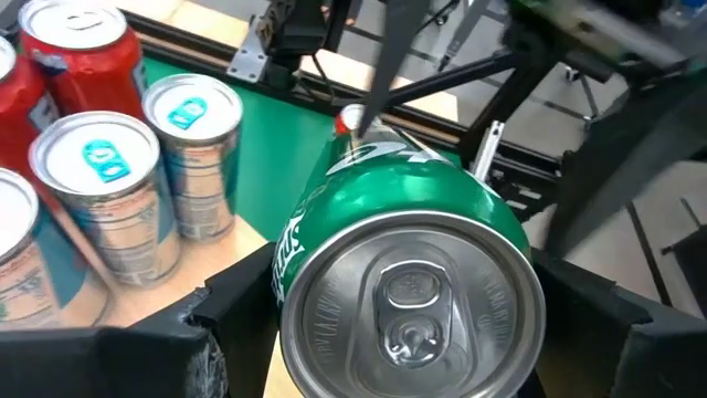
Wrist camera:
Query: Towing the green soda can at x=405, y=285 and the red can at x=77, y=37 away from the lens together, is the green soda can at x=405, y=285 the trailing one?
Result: yes
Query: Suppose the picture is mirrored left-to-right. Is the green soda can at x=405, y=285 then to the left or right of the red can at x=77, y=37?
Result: left
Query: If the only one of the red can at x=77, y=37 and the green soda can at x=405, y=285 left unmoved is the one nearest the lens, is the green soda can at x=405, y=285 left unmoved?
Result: yes
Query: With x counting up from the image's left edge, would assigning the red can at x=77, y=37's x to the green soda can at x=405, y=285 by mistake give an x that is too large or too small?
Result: too small
